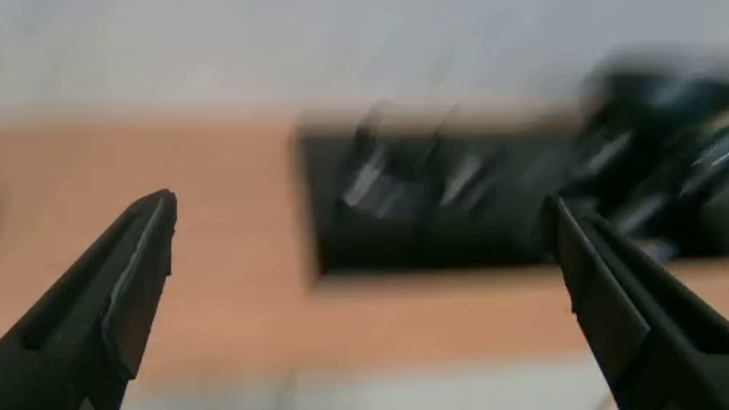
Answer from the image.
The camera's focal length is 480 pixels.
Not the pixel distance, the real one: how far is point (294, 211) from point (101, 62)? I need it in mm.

530 mm

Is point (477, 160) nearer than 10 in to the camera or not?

no

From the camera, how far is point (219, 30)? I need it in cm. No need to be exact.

85 cm

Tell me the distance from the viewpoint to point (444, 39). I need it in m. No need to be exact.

0.95 m

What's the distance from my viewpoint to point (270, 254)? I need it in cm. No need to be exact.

52 cm

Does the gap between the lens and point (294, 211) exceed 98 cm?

no

